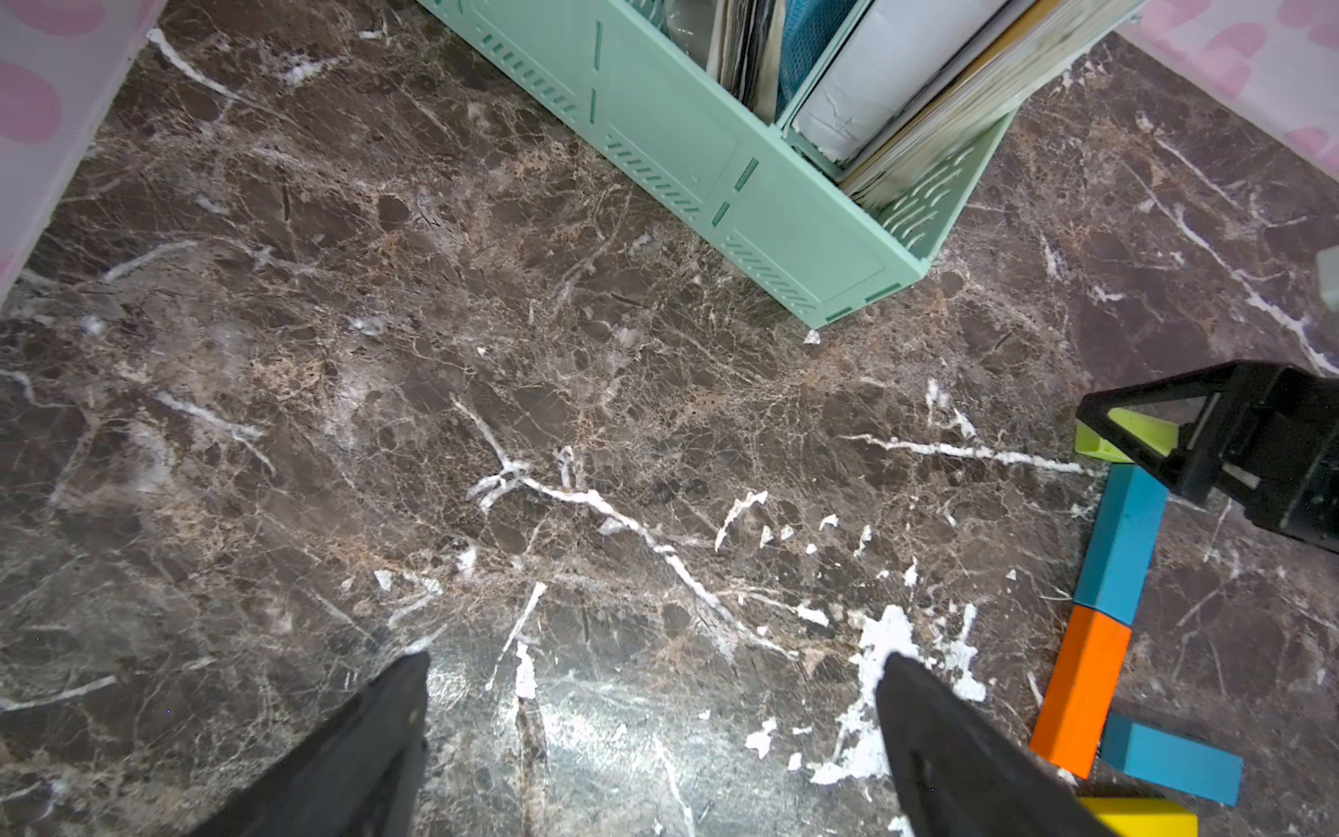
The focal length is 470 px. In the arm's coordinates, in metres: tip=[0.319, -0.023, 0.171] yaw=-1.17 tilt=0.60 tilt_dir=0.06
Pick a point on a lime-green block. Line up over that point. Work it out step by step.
Lime-green block: at (1155, 431)
Where the gripper would land: (587, 548)
Error right in the picture ≈ 0.297 m
Error up in the picture ≈ 0.059 m
Picture right, in the arm's axes = (cos(yaw), sin(yaw)) = (cos(-1.17), sin(-1.17)) = (0.390, -0.921)
Picture up, in the arm's axes = (-sin(yaw), cos(yaw)) = (0.921, 0.390)
Move = error right * picture right + error up * picture up = 0.297 * (0.390, -0.921) + 0.059 * (0.921, 0.390) = (0.170, -0.251) m
Target = tip + move = (0.319, -0.023) + (0.170, -0.251) = (0.489, -0.274) m
Length of the move = sqrt(0.170^2 + (-0.251)^2) = 0.303 m
Lined up to begin with (within 0.02 m)? 0.303 >= 0.02, so no
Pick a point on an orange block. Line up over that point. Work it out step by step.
Orange block: at (1067, 736)
Where the gripper would land: (587, 548)
Error right in the picture ≈ 0.283 m
Error up in the picture ≈ -0.109 m
Picture right, in the arm's axes = (cos(yaw), sin(yaw)) = (cos(-1.17), sin(-1.17)) = (0.390, -0.921)
Picture up, in the arm's axes = (-sin(yaw), cos(yaw)) = (0.921, 0.390)
Move = error right * picture right + error up * picture up = 0.283 * (0.390, -0.921) + (-0.109) * (0.921, 0.390) = (0.010, -0.303) m
Target = tip + move = (0.319, -0.023) + (0.010, -0.303) = (0.329, -0.326) m
Length of the move = sqrt(0.010^2 + (-0.303)^2) = 0.303 m
Lined up to begin with (within 0.02 m)? 0.303 >= 0.02, so no
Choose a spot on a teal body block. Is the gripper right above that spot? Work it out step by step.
Teal body block: at (1132, 507)
Where the gripper would land: (587, 548)
Error right in the picture ≈ 0.334 m
Error up in the picture ≈ 0.017 m
Picture right, in the arm's axes = (cos(yaw), sin(yaw)) = (cos(-1.17), sin(-1.17)) = (0.390, -0.921)
Picture up, in the arm's axes = (-sin(yaw), cos(yaw)) = (0.921, 0.390)
Move = error right * picture right + error up * picture up = 0.334 * (0.390, -0.921) + 0.017 * (0.921, 0.390) = (0.146, -0.301) m
Target = tip + move = (0.319, -0.023) + (0.146, -0.301) = (0.465, -0.324) m
Length of the move = sqrt(0.146^2 + (-0.301)^2) = 0.335 m
Lined up (within 0.02 m)? 0.335 >= 0.02, so no
